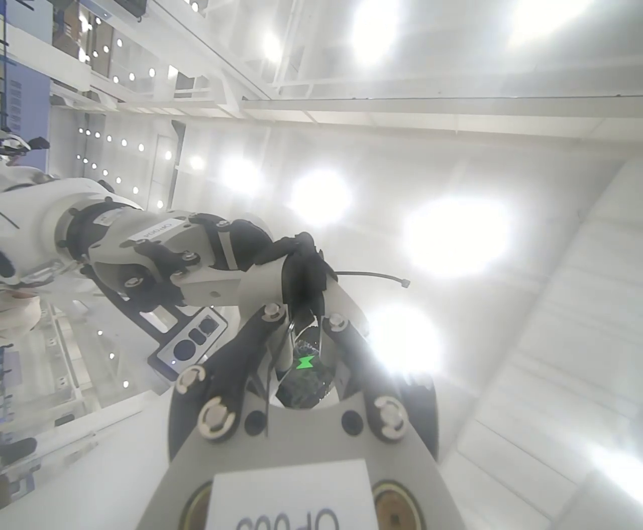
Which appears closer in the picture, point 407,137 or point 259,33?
point 407,137

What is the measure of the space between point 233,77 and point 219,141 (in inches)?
60.59

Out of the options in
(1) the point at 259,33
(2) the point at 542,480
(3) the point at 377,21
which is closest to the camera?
(2) the point at 542,480

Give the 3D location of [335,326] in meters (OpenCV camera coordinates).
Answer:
(0.012, 0.028, 0.100)

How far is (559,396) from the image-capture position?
159.2 centimetres

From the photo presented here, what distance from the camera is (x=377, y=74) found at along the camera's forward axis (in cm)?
249.3

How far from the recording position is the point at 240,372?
77 millimetres

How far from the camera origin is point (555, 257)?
170.4 centimetres

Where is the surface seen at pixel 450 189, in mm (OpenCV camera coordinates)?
(1316, -689, 2088)

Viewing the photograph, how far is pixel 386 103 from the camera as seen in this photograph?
1945 millimetres

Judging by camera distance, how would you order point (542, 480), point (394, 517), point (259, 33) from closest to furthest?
point (394, 517) < point (542, 480) < point (259, 33)

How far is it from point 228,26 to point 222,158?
77.30 inches

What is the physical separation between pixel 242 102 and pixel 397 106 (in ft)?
6.739

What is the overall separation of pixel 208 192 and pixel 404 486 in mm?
4830

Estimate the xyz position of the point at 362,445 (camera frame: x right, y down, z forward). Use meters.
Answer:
(0.015, 0.051, 0.063)

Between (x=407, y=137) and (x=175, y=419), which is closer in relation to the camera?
(x=175, y=419)

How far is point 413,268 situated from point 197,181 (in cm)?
432.9

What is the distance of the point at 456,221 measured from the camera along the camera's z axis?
1878 millimetres

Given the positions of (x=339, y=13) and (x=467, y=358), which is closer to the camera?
(x=467, y=358)

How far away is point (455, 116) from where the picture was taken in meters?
1.726

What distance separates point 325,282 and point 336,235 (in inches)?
104.67

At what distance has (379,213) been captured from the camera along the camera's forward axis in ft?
8.129

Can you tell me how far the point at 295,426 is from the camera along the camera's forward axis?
0.066m
